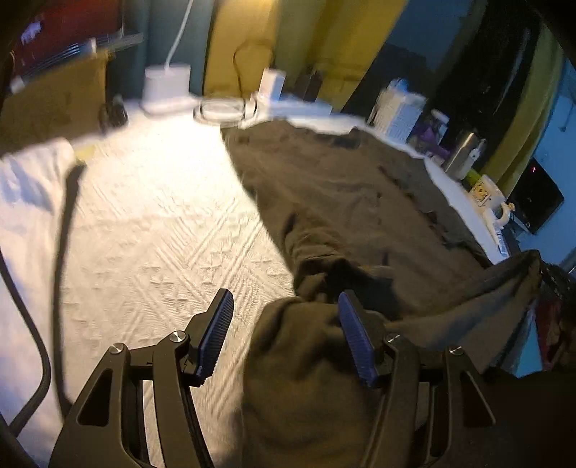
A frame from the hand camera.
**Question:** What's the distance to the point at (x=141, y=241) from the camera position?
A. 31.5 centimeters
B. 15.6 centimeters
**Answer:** B

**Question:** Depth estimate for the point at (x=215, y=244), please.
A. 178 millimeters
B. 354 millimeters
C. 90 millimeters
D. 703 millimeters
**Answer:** A

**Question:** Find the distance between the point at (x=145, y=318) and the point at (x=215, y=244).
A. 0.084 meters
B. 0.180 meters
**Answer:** A

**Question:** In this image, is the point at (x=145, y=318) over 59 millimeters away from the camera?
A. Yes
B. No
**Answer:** A

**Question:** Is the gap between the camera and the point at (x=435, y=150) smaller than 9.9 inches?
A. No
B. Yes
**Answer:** A

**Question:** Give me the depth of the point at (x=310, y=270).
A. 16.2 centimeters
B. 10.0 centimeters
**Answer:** A

